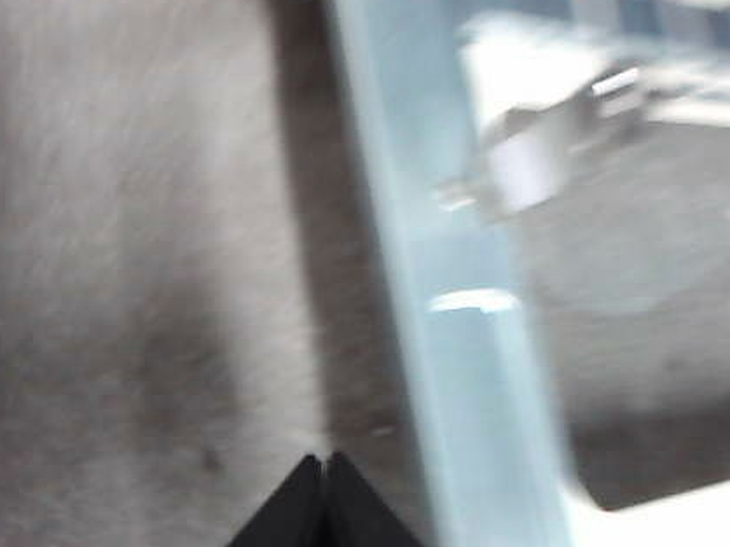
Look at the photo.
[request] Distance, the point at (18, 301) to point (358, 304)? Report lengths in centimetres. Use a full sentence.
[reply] As the crow flies, the point at (18, 301) to point (358, 304) is 7.8 cm.
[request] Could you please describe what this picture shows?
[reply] A blurry close-up shows a pale blue frame-like object with a shiny metal piece attached to it, above a rough grey-brown surface, with dark gripper tips at the bottom edge.
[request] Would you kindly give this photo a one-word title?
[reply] Frame
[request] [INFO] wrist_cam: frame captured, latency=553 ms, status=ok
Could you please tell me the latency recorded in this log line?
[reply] 553 ms
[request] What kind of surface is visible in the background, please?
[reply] It is a rough, mottled grey-brown surface.
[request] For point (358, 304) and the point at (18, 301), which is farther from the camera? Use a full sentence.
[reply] Seen from the camera, of point (358, 304) and the point at (18, 301) the further one is point (358, 304).
